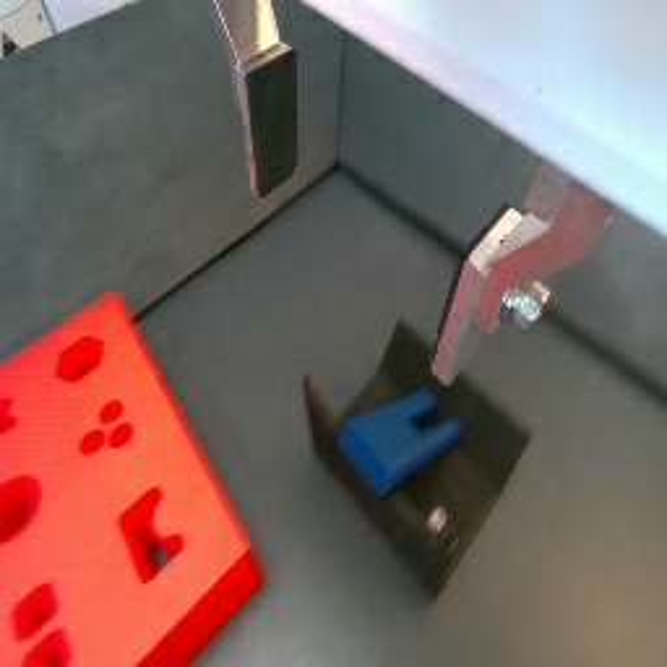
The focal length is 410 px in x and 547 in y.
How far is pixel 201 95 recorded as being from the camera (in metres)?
0.437

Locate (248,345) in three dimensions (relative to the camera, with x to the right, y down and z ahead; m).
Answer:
(-0.073, 0.006, 0.388)

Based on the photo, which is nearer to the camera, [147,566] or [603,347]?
[147,566]

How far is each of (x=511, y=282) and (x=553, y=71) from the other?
0.041 metres

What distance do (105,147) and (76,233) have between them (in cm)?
6.9

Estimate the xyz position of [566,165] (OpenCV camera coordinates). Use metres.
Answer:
(0.040, -0.021, 0.067)

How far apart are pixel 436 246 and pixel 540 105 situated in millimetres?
384

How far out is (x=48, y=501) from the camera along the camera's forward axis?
267mm

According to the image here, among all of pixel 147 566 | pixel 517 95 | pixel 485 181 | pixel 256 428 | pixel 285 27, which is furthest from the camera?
pixel 285 27

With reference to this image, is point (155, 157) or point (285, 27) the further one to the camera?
point (285, 27)

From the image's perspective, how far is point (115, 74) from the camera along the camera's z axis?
0.400 metres

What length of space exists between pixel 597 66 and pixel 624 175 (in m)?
0.013

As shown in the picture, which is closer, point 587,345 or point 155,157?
point 587,345

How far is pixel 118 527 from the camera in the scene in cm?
25.5

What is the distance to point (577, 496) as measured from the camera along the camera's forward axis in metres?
0.295

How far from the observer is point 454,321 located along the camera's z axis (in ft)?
0.374

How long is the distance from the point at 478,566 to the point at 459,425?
7.5 centimetres

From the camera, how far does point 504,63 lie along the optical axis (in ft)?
0.227

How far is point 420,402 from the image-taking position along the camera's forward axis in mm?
309

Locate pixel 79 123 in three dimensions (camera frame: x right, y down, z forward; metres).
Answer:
(-0.235, -0.152, 0.386)

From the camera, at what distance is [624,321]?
34.0 centimetres

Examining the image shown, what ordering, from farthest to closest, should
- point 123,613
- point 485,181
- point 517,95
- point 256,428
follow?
point 485,181 > point 256,428 > point 123,613 > point 517,95

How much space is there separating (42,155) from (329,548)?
36.5cm
